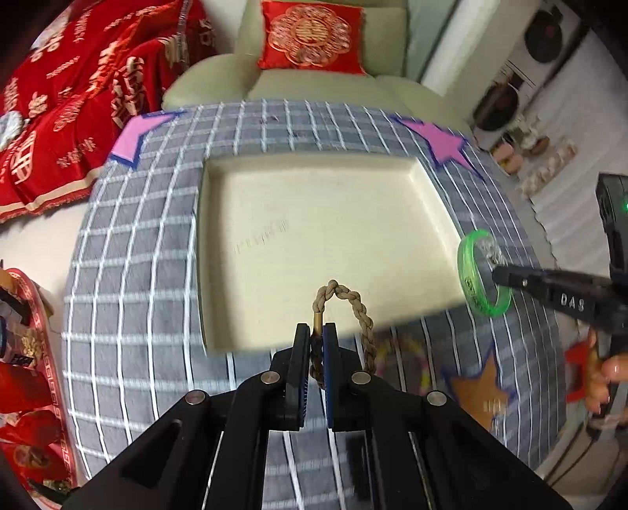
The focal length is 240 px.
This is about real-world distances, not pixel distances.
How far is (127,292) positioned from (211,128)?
266 mm

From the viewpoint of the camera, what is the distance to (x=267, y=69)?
654 millimetres

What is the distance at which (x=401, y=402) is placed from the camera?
61 millimetres

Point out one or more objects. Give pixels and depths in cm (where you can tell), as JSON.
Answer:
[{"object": "bangle", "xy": [471, 270]}, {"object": "red cushion", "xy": [314, 37]}, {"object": "orange star", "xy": [480, 392], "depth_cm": 21.5}, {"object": "cream-lined tray", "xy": [314, 227], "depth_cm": 25.4}, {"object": "braided tan rope bracelet", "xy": [362, 313]}, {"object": "blurred bead bracelet", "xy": [409, 350]}]

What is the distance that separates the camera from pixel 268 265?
8.98 inches

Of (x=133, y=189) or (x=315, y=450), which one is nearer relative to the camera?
(x=315, y=450)

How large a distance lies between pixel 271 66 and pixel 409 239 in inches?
33.28

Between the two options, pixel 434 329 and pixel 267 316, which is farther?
pixel 434 329

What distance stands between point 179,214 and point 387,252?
0.24 m

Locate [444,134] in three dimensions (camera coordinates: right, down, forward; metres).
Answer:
(0.291, -0.305, 0.435)

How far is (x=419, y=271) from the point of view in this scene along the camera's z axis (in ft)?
0.86

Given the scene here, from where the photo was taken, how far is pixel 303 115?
349 mm

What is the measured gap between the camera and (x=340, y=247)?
251mm

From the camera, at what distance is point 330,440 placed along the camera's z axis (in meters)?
0.17

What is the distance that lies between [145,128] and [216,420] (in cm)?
45.0

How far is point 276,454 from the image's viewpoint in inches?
6.37

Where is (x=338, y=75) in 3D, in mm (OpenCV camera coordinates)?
(77, -701, 672)
